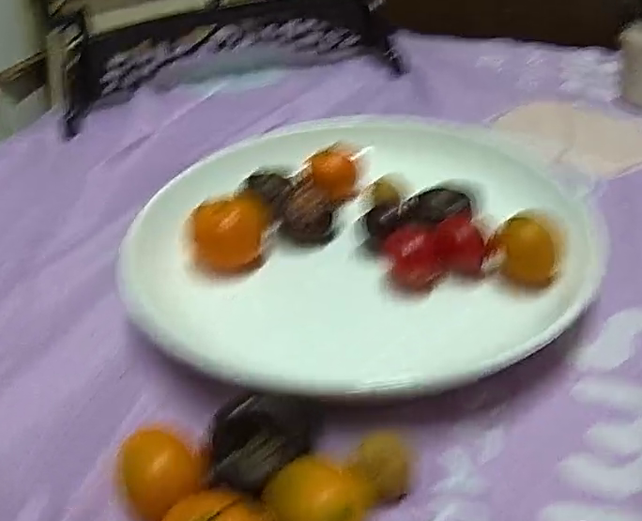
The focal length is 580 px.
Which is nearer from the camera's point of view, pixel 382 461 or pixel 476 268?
pixel 382 461

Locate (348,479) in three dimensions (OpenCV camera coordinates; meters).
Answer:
(0.009, 0.071, 0.179)

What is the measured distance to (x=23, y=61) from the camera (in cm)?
145.6

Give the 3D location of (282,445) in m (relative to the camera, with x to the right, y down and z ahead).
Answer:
(-0.014, 0.067, 0.201)

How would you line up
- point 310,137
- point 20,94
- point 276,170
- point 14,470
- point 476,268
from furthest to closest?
point 20,94 > point 310,137 > point 276,170 > point 476,268 > point 14,470

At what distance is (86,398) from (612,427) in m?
0.243

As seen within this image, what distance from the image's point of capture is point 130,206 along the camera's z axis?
41.5 centimetres

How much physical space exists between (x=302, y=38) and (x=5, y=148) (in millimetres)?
374

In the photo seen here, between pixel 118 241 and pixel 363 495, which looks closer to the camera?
pixel 363 495

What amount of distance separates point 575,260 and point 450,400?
0.101 meters

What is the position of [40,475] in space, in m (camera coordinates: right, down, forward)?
(-0.126, 0.090, 0.222)

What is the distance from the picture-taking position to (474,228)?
289 millimetres

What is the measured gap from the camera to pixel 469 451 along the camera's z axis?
0.217 meters

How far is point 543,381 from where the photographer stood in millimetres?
243

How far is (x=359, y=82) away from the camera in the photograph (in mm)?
609

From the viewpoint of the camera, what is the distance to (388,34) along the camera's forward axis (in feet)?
2.071

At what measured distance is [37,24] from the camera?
148.1 cm

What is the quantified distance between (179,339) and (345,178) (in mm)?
167

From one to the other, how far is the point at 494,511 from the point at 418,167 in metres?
0.253

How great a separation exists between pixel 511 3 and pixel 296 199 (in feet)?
3.481

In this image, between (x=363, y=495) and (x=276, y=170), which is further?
(x=276, y=170)

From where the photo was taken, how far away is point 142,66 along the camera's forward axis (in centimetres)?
65.0

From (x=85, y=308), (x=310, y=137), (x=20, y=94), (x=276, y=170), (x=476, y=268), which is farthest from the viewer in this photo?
(x=20, y=94)
